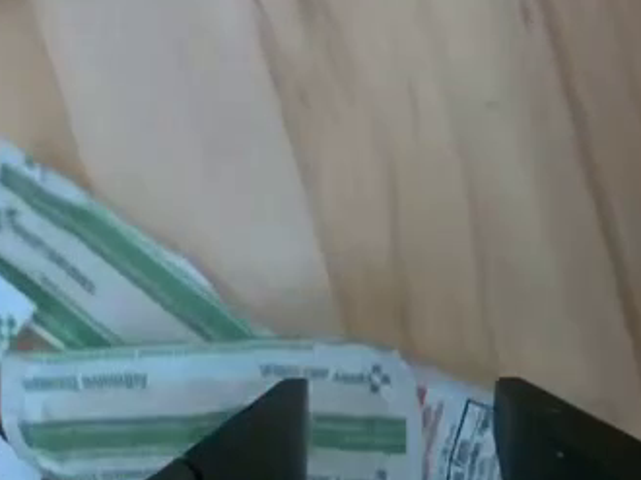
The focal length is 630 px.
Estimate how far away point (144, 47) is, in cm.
12.7
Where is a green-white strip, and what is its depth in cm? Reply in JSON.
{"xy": [181, 298], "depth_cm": 12.9}
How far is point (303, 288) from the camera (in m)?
0.13
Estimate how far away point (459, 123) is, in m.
0.12
